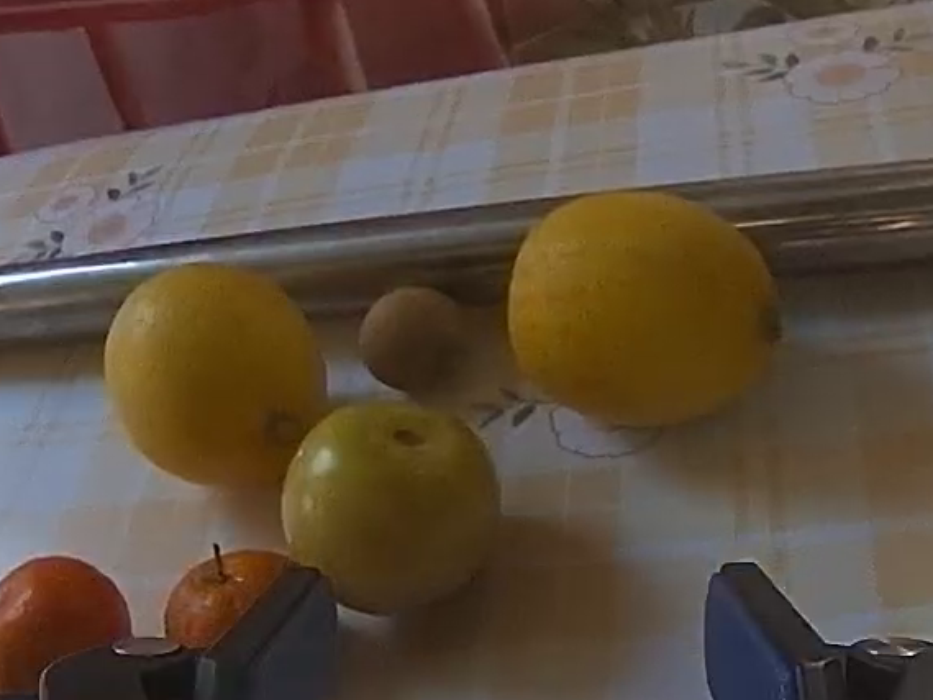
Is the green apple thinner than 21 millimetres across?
No.

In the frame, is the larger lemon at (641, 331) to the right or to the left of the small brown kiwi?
Right.

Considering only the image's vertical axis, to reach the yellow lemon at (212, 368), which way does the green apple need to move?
Up.

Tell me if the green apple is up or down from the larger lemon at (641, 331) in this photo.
Down.

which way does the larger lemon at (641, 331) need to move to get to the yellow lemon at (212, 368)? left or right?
Left.

